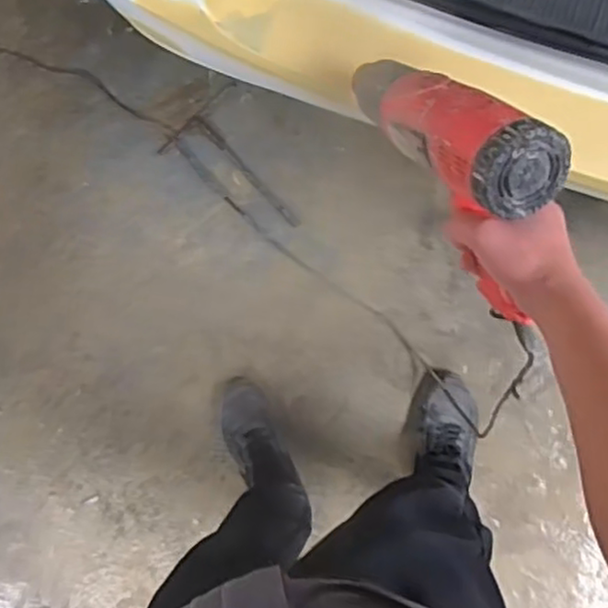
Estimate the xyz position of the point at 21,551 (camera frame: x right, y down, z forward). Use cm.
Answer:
(-58.1, 50.5, 136.2)

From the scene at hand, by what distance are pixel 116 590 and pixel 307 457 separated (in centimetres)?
48.9

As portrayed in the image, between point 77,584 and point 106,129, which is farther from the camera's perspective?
point 77,584

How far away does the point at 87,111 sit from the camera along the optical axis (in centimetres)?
125.5

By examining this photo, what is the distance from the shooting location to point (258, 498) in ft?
3.946

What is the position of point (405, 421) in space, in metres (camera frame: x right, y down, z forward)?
(0.187, 0.221, 1.344)

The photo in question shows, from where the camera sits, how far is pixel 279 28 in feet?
2.308

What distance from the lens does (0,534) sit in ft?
4.430

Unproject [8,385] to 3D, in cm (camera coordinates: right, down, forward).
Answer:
(-60.0, 16.6, 131.6)

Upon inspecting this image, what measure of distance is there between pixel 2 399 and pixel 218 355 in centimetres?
45.1

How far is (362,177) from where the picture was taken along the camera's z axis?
133.5cm

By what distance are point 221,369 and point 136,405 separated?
19.2 centimetres

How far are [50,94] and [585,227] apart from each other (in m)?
1.104

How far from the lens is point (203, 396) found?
135.3 cm

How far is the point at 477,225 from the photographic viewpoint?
0.529 meters

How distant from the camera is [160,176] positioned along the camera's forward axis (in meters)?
1.296

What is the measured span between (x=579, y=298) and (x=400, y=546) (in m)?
0.290

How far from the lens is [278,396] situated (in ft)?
4.461

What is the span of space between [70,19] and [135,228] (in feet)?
1.486
